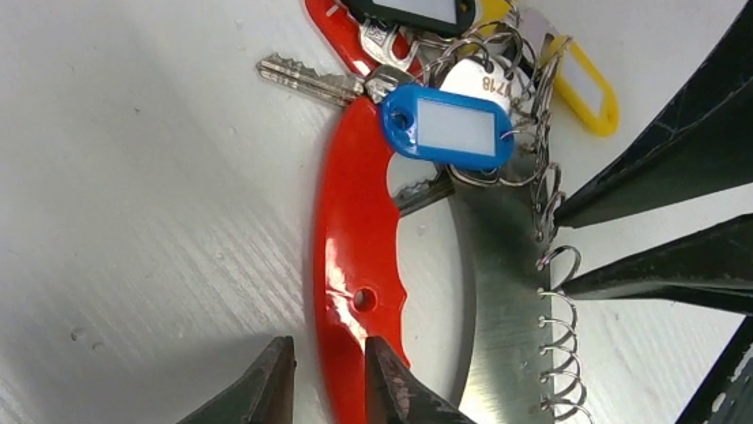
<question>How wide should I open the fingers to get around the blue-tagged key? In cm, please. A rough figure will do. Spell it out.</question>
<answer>Two centimetres.</answer>
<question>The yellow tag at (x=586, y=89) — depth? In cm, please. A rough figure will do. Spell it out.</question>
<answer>Twenty centimetres.</answer>
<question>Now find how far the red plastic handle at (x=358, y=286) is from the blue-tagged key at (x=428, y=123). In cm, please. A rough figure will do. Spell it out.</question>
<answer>Five centimetres.</answer>
